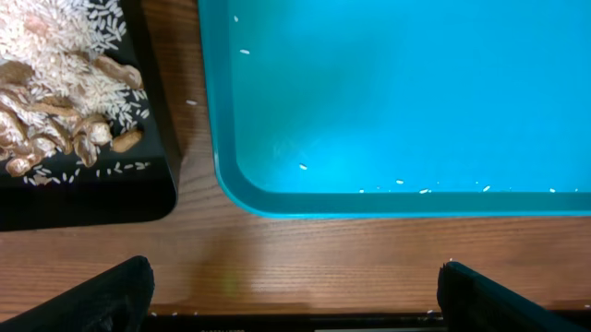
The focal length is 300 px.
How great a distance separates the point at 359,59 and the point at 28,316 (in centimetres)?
19.3

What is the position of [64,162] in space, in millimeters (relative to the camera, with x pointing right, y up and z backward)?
(-169, 3, -216)

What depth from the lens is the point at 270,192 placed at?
245mm

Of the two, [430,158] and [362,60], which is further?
[430,158]

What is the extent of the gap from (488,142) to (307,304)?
9.64 inches

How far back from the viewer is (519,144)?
24.0 cm

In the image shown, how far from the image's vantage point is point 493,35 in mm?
193

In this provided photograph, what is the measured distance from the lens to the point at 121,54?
0.595ft

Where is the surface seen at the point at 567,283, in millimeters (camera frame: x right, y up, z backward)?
(325, -141, -357)

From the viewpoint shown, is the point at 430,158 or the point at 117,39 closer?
the point at 117,39

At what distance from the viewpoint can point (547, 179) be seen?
0.864 ft

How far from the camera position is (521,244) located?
311mm

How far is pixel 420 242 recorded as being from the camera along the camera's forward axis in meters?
0.295

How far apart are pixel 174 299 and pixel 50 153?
7.36 inches

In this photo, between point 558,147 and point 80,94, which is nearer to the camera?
point 80,94

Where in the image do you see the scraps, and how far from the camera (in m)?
[65, 65], 0.173 m

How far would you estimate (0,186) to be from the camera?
222 mm

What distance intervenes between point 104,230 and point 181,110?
0.452ft

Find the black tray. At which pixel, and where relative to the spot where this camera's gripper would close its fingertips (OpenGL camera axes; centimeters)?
(93, 197), offset (-15.3, 1.0, -13.0)
